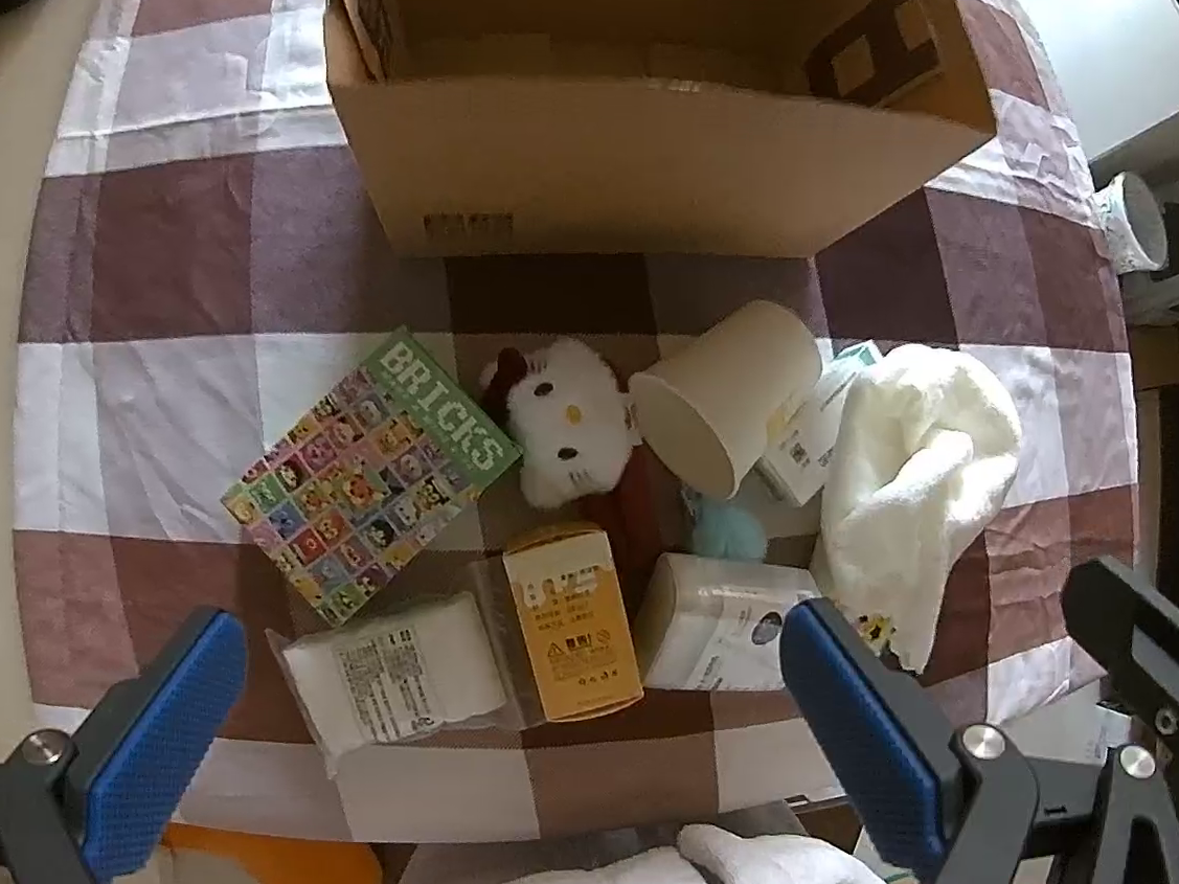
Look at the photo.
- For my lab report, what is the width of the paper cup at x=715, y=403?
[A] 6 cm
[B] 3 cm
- A
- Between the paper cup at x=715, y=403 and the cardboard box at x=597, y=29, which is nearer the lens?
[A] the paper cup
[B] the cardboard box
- A
